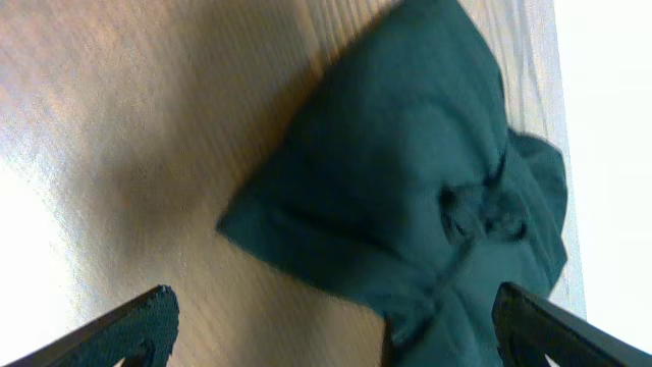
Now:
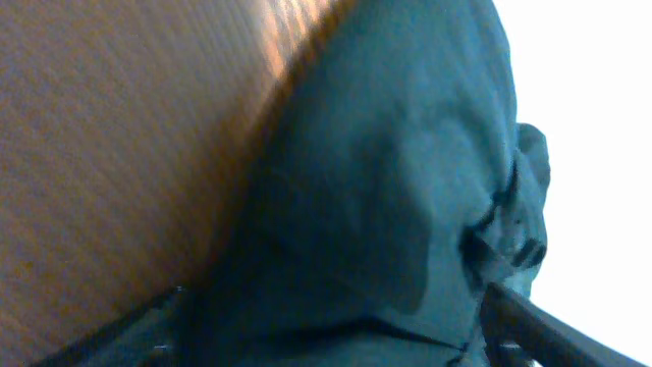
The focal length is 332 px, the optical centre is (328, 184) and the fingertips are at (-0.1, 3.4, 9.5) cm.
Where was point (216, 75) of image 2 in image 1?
[280, 69]
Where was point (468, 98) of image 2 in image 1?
[446, 94]
